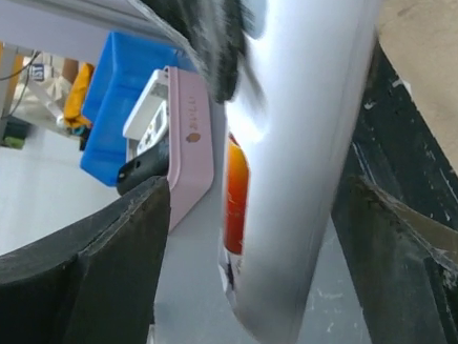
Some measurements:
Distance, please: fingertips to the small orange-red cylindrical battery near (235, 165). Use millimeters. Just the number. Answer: 38
